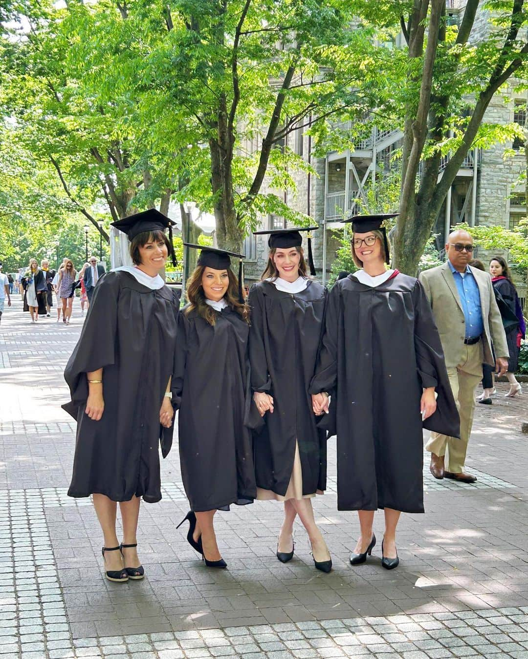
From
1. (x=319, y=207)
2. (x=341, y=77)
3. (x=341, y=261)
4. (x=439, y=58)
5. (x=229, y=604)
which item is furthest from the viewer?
(x=319, y=207)

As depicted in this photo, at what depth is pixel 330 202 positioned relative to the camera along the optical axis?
31.4 m

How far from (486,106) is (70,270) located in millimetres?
15487

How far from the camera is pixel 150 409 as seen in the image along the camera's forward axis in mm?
4855

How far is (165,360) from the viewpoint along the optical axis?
4883 millimetres

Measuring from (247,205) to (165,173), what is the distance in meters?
3.23

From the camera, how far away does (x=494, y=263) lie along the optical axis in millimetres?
12242

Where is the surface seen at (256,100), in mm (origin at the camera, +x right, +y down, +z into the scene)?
(-150, -4542, 17219)

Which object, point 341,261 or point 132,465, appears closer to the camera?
point 132,465

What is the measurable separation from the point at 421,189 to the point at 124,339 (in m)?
9.84

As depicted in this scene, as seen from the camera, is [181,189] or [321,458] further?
[181,189]

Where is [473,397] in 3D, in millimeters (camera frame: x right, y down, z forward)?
(1809, 585, 7516)

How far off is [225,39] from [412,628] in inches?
502

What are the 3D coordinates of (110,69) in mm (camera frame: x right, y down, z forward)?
(-2661, -4506, 15062)

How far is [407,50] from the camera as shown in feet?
47.7

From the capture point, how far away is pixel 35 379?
1330 cm

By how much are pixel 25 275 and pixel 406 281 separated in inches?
1315

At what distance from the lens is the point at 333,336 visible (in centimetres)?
510

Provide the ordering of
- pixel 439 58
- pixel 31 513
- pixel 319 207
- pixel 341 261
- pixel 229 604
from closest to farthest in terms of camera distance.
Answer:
pixel 229 604 → pixel 31 513 → pixel 439 58 → pixel 341 261 → pixel 319 207

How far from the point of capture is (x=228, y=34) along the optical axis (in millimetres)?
15531

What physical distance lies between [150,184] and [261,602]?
59.5 feet

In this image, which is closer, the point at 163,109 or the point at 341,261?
the point at 163,109

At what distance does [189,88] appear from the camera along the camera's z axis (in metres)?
14.3
